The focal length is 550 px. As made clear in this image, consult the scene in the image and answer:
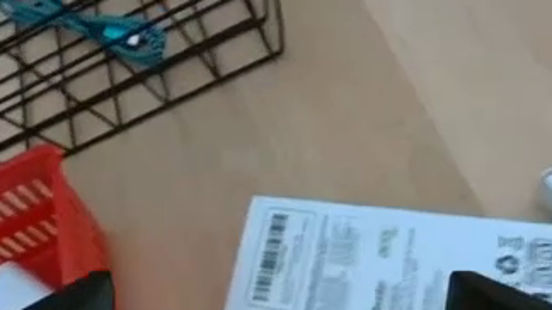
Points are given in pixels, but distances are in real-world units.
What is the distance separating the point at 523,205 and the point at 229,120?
132 mm

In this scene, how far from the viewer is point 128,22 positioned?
0.303 m

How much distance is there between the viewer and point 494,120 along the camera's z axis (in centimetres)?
23.1

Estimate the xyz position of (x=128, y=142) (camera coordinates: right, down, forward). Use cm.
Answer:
(-7.6, -0.6, 27.8)

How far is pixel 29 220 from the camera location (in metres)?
0.234

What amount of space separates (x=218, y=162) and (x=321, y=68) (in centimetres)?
6.6

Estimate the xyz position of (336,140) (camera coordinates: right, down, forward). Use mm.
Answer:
(26, -6, 245)

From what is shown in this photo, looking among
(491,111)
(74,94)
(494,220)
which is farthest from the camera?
(74,94)

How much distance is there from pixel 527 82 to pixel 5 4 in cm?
30.5

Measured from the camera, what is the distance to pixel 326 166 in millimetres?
241

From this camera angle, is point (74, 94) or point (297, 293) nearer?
point (297, 293)

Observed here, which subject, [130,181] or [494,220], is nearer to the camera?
[494,220]

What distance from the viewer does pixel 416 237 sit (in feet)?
0.658

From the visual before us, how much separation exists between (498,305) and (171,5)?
0.875 feet

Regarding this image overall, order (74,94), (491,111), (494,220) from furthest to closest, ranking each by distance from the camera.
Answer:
(74,94), (491,111), (494,220)

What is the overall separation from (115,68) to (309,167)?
132mm

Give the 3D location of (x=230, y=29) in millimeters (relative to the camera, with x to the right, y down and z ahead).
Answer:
(-24, -64, 290)

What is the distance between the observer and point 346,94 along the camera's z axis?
256 millimetres

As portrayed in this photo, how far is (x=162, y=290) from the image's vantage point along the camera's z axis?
23.2 cm

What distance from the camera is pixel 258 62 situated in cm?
27.7

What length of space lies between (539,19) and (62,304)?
23.5cm

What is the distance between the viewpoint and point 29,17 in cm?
33.9

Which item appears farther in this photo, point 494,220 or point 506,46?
point 506,46
